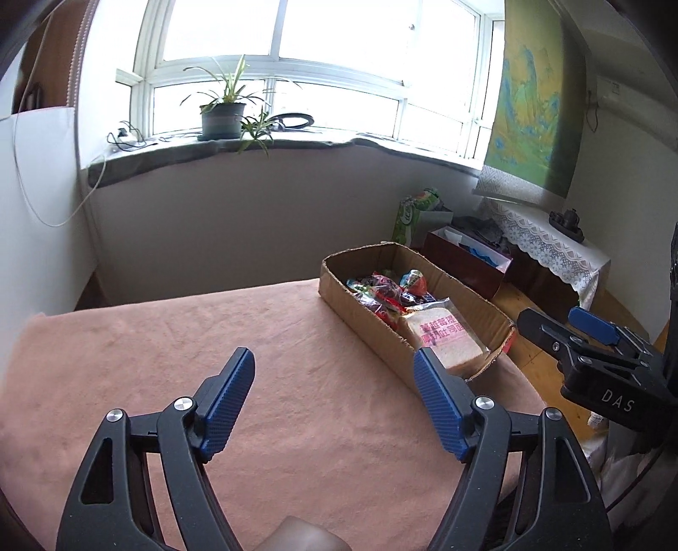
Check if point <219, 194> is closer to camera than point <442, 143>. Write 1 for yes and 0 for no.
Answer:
1
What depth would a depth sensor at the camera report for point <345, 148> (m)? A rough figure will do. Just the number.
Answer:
0.75
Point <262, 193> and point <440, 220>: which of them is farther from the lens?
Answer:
point <440, 220>
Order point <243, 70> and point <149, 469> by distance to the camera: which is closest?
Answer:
point <149, 469>
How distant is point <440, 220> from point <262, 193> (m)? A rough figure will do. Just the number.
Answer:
0.67
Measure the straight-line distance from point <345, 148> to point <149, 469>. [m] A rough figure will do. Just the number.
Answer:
0.88
